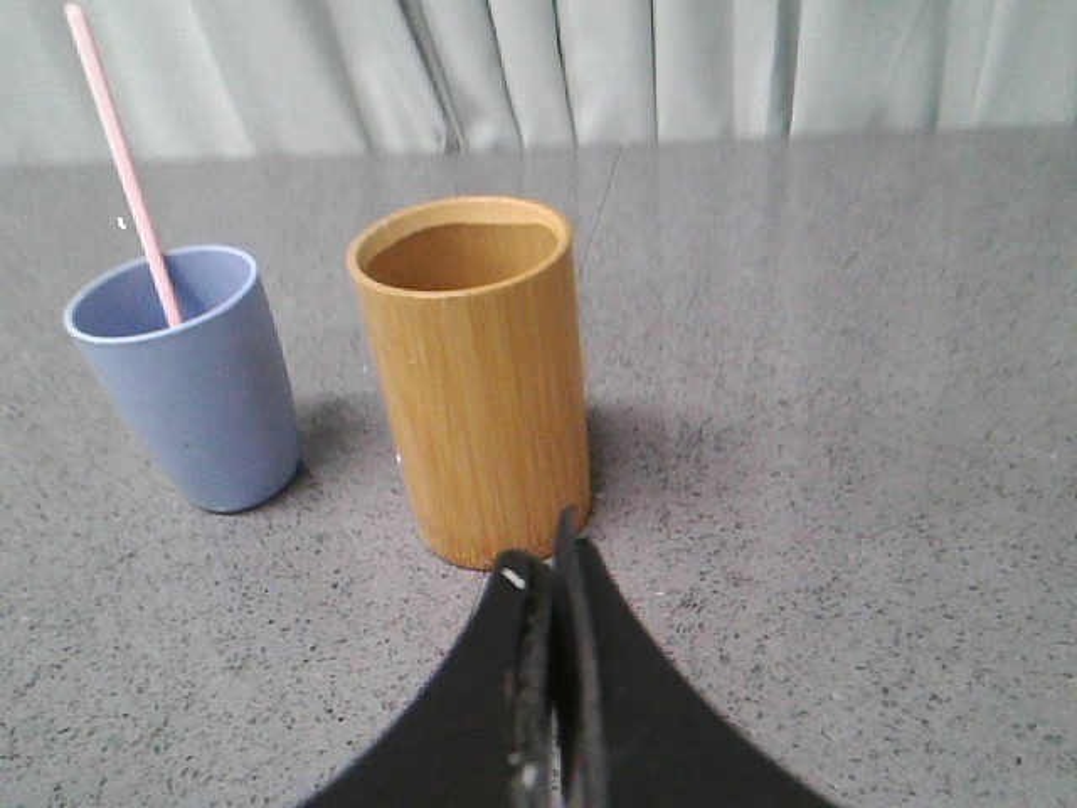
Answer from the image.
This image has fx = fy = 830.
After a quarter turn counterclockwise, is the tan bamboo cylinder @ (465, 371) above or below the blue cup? Above
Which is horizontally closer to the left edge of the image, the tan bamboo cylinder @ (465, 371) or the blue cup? The blue cup
